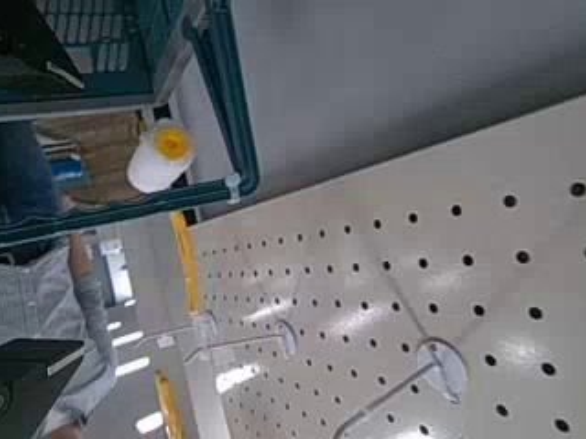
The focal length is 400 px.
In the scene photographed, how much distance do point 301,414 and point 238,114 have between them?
0.311m

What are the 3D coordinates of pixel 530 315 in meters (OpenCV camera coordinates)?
(0.121, 0.049, 0.210)

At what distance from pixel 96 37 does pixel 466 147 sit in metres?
0.309

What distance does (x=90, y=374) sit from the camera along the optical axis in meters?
1.285

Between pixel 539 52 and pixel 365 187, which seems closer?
pixel 539 52

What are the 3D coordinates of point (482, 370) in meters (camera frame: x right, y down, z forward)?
(0.109, 0.088, 0.235)

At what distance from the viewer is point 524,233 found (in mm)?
205

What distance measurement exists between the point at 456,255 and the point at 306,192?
0.440 feet

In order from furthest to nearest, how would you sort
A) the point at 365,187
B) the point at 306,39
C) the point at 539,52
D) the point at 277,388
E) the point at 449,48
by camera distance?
1. the point at 277,388
2. the point at 306,39
3. the point at 365,187
4. the point at 449,48
5. the point at 539,52

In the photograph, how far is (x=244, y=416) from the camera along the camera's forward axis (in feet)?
1.662

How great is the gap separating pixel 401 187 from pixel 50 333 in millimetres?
1284

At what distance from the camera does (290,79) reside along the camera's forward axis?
14.49 inches

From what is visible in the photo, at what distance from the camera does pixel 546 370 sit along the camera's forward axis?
0.209 m

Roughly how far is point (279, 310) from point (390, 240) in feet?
0.541

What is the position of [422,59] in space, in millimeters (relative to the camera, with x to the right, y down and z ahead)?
(83, -104, 264)

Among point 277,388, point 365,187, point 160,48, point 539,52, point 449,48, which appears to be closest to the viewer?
point 539,52

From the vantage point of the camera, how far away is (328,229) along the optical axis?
0.317 meters

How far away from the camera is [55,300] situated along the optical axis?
1201 millimetres

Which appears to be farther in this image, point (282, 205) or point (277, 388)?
point (277, 388)

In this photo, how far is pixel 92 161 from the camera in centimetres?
199.6

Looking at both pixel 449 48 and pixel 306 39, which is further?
pixel 306 39

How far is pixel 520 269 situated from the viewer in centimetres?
21.0

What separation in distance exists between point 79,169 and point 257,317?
2084 millimetres
